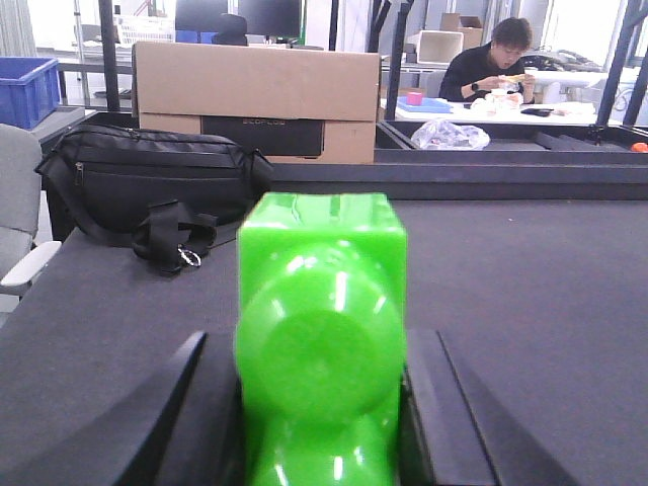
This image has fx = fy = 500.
Q1. depth of the surface at [396, 170]
A1. ~99.3 cm

Q2. What is the depth value of the surface at [303, 375]?
A2. ~8.0 cm

Q3. Say the depth of the surface at [16, 444].
A3. ~42.3 cm

Q4. Which is closer to the camera if you compare the surface at [473, 450] and the surface at [470, 172]?
A4. the surface at [473, 450]

Q5. Give the depth of the surface at [606, 184] relative to the camera.
A5. ~107.5 cm

Q6. At what distance from the camera does the surface at [575, 236] appear?
A6. ~89.5 cm

